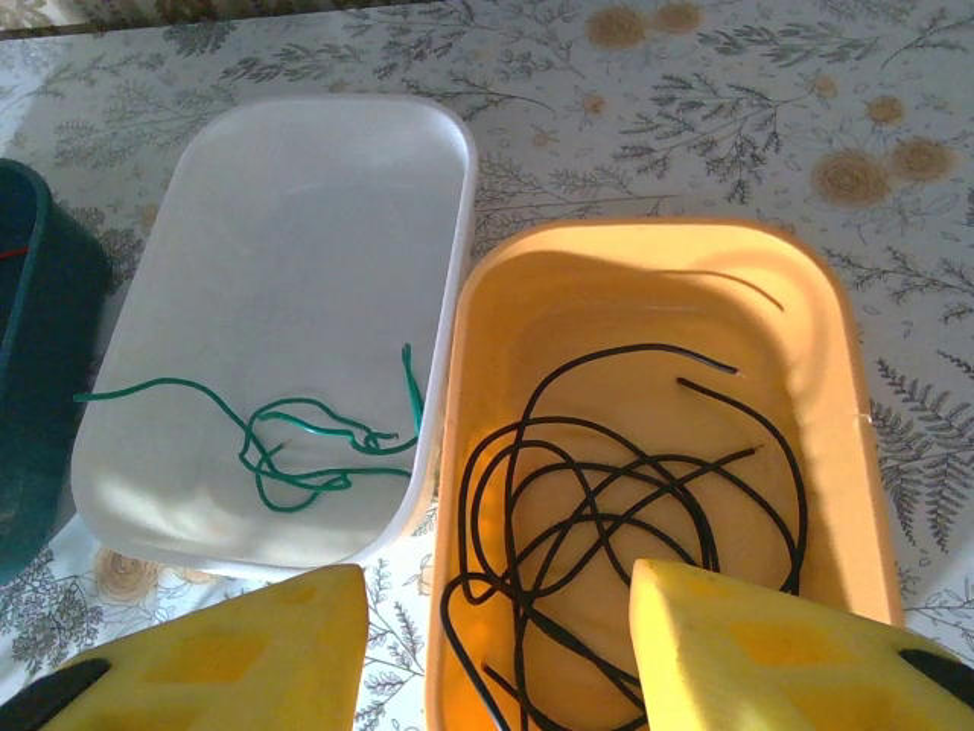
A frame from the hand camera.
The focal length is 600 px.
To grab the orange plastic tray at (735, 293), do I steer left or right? right
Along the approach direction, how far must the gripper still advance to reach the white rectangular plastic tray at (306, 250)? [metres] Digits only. 0.287
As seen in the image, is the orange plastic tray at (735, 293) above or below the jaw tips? Above.
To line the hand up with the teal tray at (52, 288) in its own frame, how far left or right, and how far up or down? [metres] 0.236 left, 0.025 down
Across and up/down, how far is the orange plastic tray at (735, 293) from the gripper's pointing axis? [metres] 0.122 right, 0.021 down
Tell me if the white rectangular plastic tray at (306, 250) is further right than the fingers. Nope.
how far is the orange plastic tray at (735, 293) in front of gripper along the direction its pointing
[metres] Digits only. 0.212
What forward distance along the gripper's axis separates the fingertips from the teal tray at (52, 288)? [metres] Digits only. 0.236
